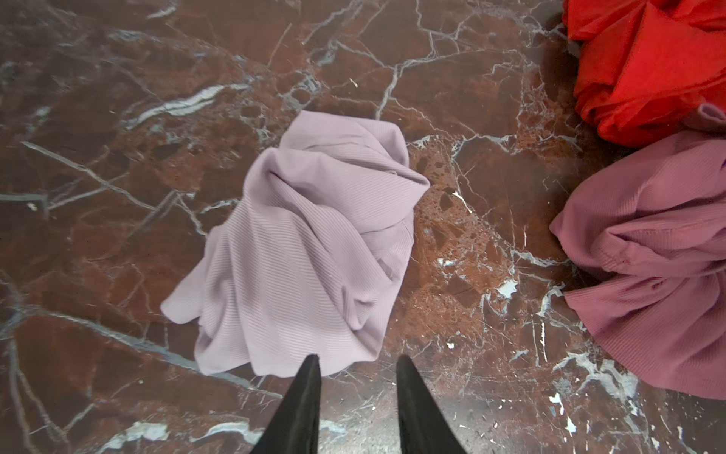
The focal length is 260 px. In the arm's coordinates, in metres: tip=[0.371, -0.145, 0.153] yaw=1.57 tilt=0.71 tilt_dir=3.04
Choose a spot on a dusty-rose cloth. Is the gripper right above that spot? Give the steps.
Dusty-rose cloth: pixel (639, 227)
Spot straight below the gripper: (349, 341)
Offset right in the picture: about 0.225 m
Offset up in the picture: about 0.071 m
Picture right, in the arm's axes = (cos(yaw), sin(yaw)) = (cos(1.57), sin(1.57)) = (0.001, 1.000)
Picture up, in the arm's axes = (-sin(yaw), cos(yaw)) = (-1.000, 0.001)
Move = offset right * picture right + offset up * picture up = 0.225 * (0.001, 1.000) + 0.071 * (-1.000, 0.001) = (-0.071, 0.225) m
New position = tip + move = (0.371, -0.145) + (-0.071, 0.225) = (0.300, 0.080) m
Length of the move = sqrt((-0.071)^2 + 0.225^2) = 0.236 m
Lined up (within 0.02 m)? 0.236 >= 0.02, so no
